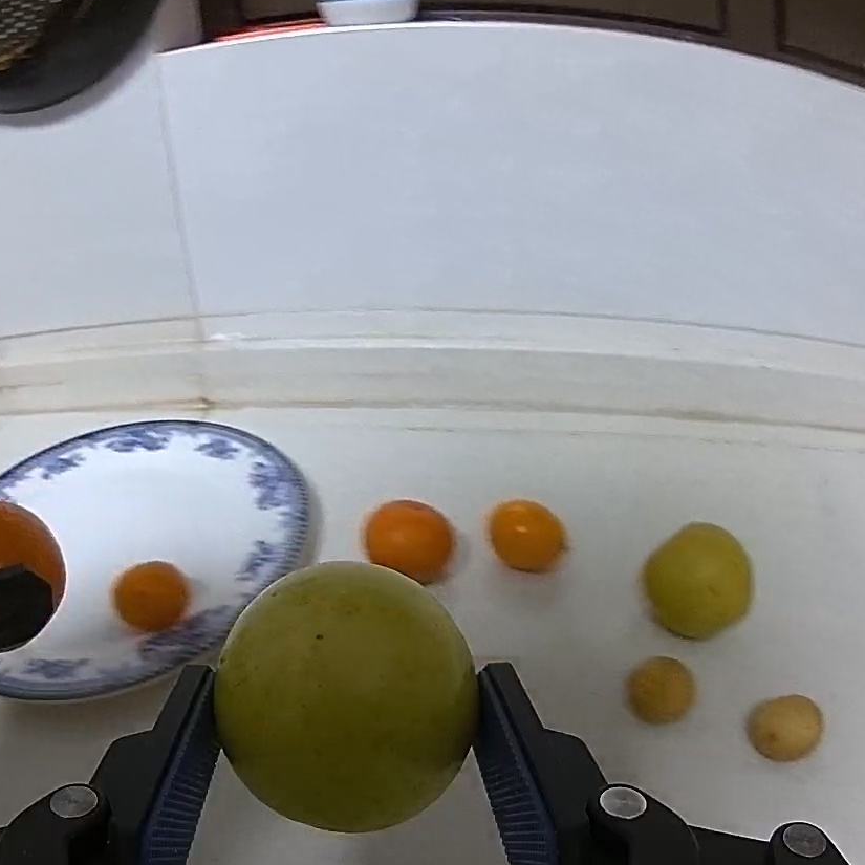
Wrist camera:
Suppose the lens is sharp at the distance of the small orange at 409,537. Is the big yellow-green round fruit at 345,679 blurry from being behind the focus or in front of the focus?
In front of the focus
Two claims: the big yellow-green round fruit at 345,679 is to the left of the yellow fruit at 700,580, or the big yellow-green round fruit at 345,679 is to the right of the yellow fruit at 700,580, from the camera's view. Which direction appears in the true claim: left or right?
Left
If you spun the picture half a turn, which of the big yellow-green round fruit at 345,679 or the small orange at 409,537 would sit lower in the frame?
The small orange
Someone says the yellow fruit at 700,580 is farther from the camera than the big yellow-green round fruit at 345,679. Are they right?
Yes
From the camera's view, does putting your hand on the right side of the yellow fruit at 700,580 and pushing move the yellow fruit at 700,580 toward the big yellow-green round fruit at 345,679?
Yes
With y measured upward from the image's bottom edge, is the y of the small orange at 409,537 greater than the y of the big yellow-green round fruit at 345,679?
Yes
